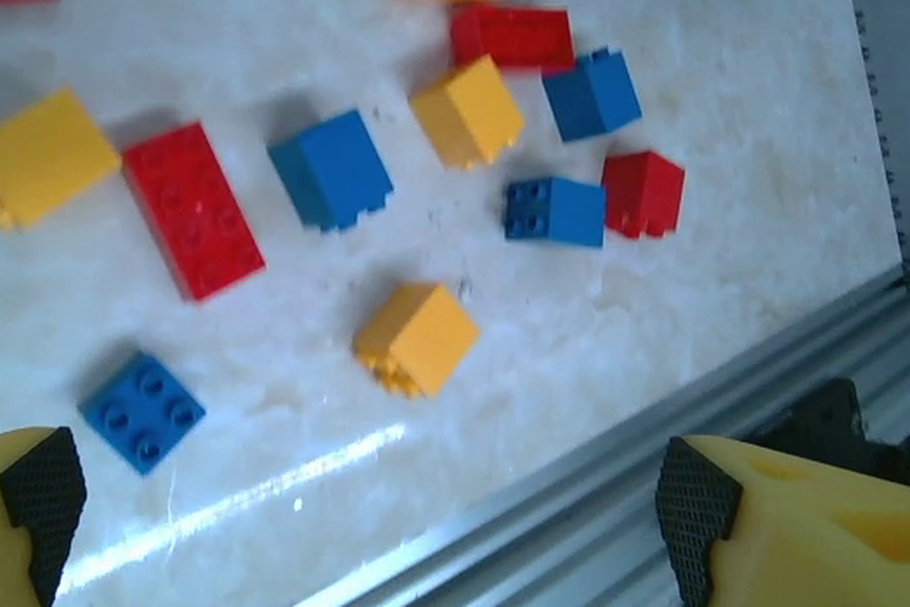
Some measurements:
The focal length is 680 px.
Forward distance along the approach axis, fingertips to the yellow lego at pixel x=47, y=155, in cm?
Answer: 13.8 cm.
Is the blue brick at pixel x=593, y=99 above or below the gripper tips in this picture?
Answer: Above.
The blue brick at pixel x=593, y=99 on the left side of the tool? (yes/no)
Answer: No.
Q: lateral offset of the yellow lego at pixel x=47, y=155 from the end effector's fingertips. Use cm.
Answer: Left by 10.5 cm.
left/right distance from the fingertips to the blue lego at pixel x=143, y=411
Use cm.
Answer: Left by 8.1 cm.
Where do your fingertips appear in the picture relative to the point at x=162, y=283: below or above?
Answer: Below.
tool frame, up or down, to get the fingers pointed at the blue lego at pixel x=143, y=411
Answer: Down.
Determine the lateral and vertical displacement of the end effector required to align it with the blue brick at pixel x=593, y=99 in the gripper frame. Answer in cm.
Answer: Right by 11.6 cm; down by 2.9 cm.
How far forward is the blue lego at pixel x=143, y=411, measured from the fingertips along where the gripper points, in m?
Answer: 0.117 m.
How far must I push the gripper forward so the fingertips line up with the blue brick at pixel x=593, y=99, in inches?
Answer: 10.9 in.
